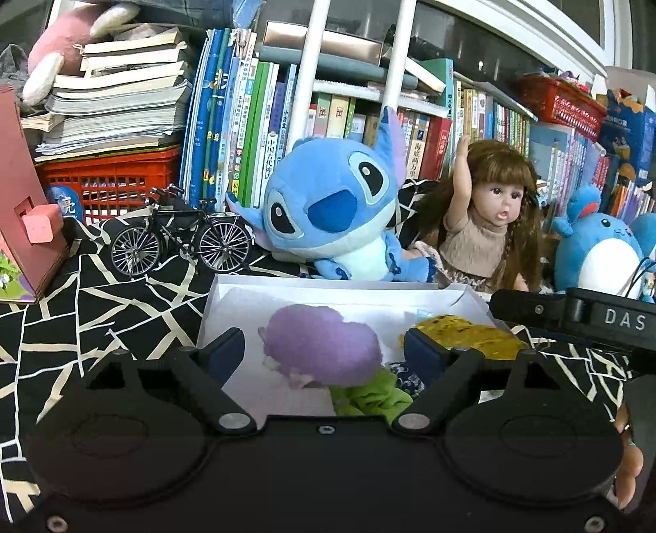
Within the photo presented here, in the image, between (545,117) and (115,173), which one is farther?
(545,117)

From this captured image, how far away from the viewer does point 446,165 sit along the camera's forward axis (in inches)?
16.07

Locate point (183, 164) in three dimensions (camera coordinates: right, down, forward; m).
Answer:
(-0.178, -0.118, 0.341)

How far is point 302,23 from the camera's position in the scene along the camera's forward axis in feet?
1.638

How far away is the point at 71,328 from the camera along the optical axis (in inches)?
8.35

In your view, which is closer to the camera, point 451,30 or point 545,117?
point 545,117

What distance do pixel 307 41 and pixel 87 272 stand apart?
0.390 m

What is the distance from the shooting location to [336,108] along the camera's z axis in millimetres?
374

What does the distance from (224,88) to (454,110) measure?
0.344 metres

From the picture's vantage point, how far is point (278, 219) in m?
0.301

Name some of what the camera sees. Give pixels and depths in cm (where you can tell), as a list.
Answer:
- white box (213, 311): 23.8 cm
- blue plush (328, 213): 28.1 cm
- doll (487, 229): 36.1 cm
- purple plush (323, 349)

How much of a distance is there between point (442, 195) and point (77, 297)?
1.524 feet

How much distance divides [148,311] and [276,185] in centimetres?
18.1

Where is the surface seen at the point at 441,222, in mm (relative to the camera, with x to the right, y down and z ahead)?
(161, -51, 404)

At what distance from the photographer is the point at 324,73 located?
1.129 feet

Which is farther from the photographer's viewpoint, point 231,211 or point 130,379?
point 231,211

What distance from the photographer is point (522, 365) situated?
7.6 centimetres

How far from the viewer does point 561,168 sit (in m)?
0.445
